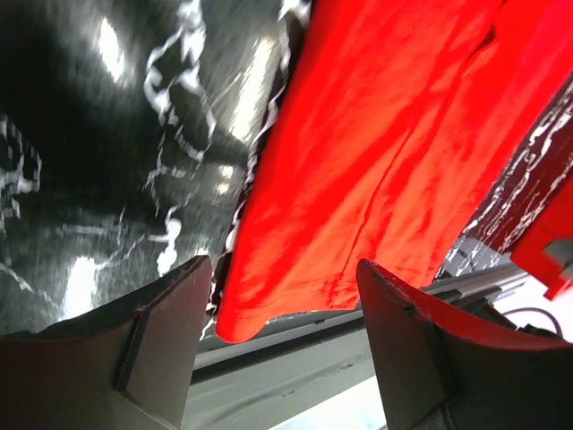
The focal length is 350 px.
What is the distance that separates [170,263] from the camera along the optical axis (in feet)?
0.514

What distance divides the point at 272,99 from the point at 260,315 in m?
0.117

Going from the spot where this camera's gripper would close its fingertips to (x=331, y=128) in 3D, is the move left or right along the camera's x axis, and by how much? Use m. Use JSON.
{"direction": "right", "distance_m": 0.022}

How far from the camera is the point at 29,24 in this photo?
8.6cm

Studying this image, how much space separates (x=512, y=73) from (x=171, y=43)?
0.654 feet

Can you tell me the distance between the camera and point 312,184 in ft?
0.564

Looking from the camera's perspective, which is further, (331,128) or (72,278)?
(331,128)

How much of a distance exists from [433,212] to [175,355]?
21.3cm

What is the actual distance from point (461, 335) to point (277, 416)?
32.3cm

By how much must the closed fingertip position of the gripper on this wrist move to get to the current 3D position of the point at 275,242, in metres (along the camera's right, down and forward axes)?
(-0.004, -0.007, 0.027)

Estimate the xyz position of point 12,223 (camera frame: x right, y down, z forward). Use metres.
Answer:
(-0.088, 0.002, 0.110)

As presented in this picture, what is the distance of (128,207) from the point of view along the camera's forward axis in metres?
0.129

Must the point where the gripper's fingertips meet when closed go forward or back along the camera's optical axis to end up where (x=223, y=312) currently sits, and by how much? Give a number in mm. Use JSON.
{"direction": "forward", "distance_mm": 36}

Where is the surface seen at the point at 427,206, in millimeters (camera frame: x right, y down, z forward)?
(99, -8, 246)

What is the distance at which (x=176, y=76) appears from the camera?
113 mm

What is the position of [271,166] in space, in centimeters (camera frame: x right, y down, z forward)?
(-0.7, -2.3, 15.2)

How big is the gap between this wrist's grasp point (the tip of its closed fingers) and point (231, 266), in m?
0.037

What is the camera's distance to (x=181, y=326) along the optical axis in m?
0.108

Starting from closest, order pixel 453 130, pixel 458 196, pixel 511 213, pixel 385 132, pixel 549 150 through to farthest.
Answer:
1. pixel 385 132
2. pixel 453 130
3. pixel 458 196
4. pixel 549 150
5. pixel 511 213

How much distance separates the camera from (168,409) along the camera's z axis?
99mm

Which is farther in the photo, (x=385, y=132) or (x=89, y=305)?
(x=385, y=132)

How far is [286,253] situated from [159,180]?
0.261 ft

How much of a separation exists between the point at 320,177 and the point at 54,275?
11.9 centimetres

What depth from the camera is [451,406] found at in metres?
0.066

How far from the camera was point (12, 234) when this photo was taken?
0.112 metres

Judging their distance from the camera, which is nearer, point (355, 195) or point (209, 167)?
point (209, 167)

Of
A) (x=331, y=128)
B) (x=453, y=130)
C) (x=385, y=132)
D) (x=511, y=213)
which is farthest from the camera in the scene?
(x=511, y=213)
